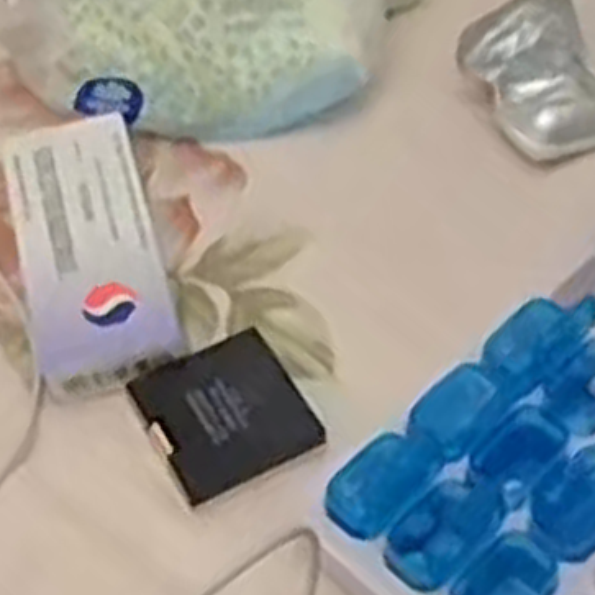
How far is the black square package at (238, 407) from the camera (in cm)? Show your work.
Opposite edges: (157, 446), (292, 379)
True size ~ 4.7 cm
Apparent size = sqrt((292 - 157)**2 + (446 - 379)**2) = 151 px
Focal length ~ 1270 px
Distance from the camera = focal length * true size / apparent size = 1270 * 4.7 / 151 = 39.5 cm
